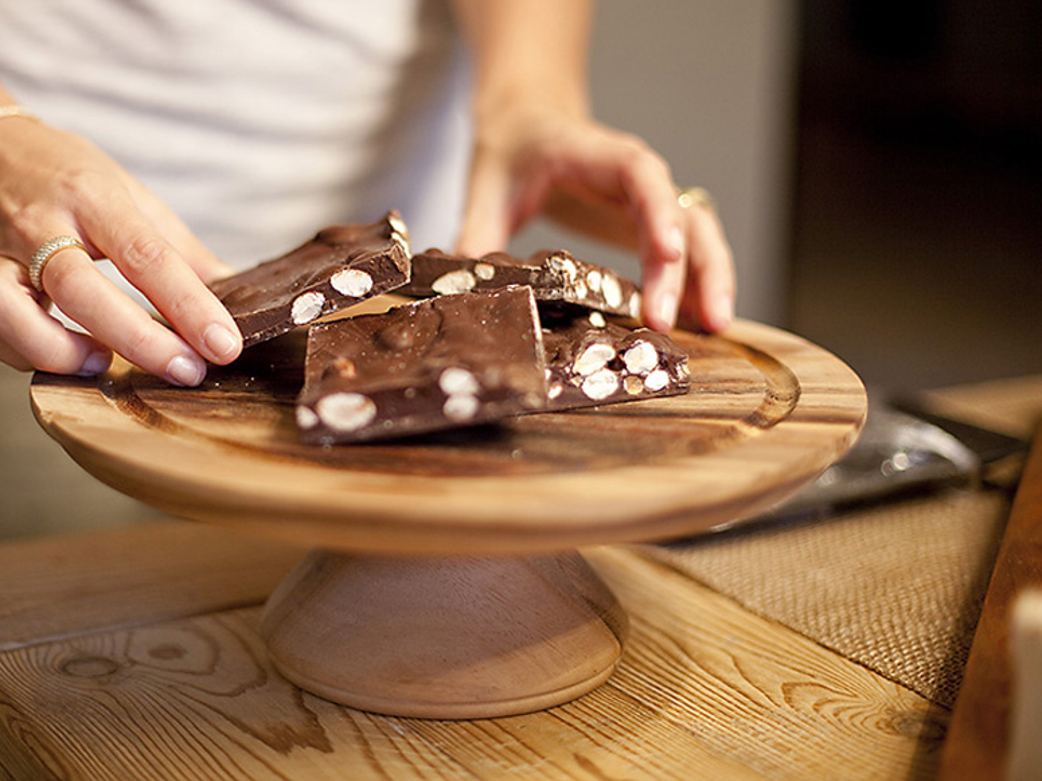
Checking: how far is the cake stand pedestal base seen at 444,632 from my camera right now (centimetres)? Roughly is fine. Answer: 65
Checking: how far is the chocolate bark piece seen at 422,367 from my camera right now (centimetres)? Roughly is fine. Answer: 63
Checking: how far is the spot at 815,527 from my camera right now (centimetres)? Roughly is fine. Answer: 83
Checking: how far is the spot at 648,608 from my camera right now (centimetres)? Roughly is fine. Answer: 74
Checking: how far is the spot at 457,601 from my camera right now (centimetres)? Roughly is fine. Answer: 65
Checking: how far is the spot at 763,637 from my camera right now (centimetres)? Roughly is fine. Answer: 71
